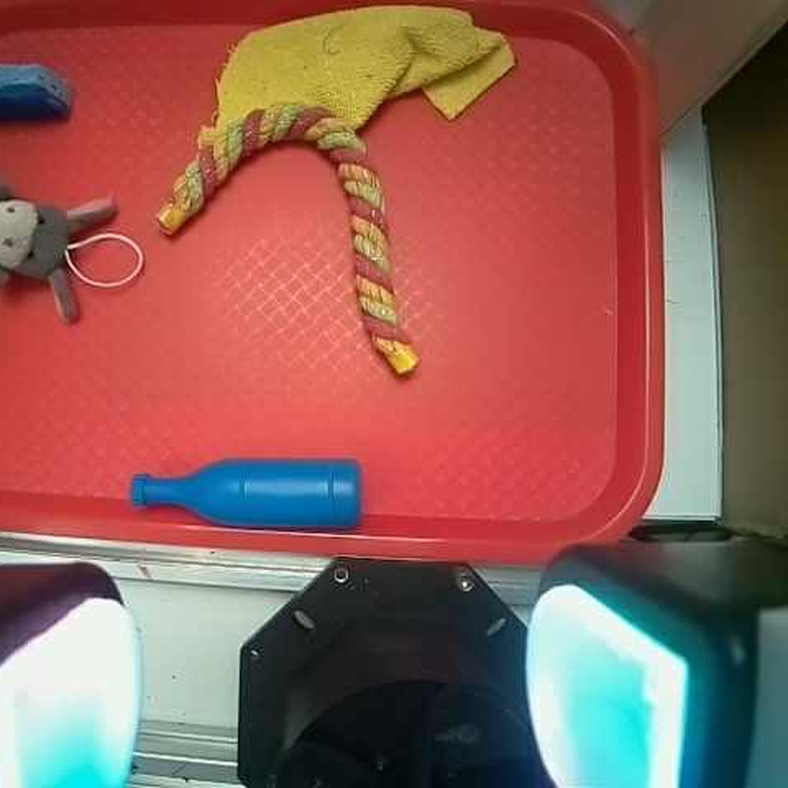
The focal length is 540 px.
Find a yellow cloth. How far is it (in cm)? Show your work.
Pixel: (345, 61)
Opposite edges: (219, 82), (510, 53)
Apparent size = √((510 - 219)² + (82 - 53)²) = 292 px
True size ≈ 16.0 cm
Depth = focal length · true size / apparent size = 540 · 16.0 / 292 = 29.6 cm
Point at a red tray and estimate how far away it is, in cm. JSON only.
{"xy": [12, 419], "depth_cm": 28.8}
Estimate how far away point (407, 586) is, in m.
0.25
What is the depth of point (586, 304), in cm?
27.9
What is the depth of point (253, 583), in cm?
27.8
